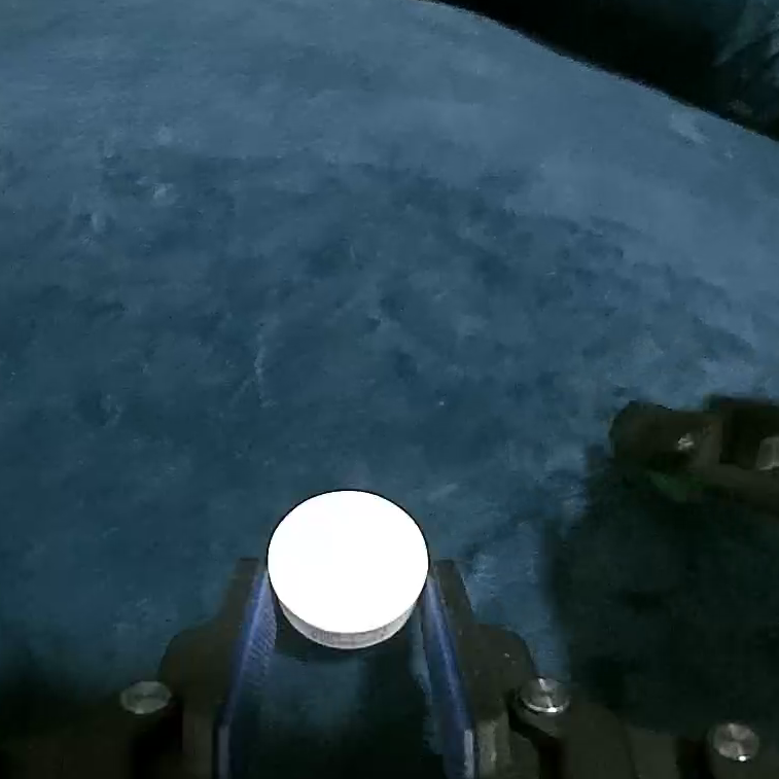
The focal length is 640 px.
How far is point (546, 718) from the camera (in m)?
0.077
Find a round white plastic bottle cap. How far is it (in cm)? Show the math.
Location: (348, 562)
Edges: (309, 638), (380, 497)
Apparent span = √((380 − 309)² + (638 − 497)²) = 158 px
Physical span ≈ 3.3 cm
Depth = focal length × physical span ÷ apparent span = 640 × 3.3 ÷ 158 = 13.4 cm
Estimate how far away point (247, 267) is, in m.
0.202
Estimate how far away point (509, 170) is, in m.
0.280
